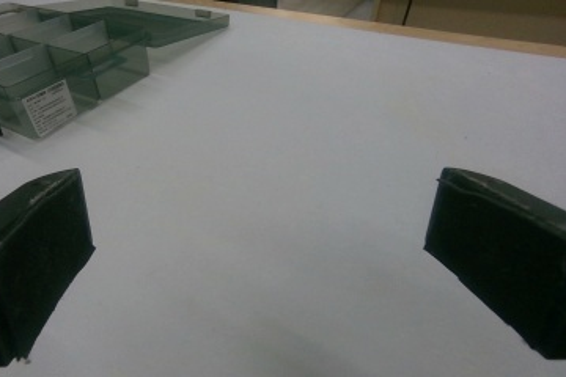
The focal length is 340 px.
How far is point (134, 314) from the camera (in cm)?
14.5
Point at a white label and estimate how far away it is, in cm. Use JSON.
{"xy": [47, 104], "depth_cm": 23.4}
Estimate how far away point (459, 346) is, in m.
0.13
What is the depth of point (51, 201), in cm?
7.1
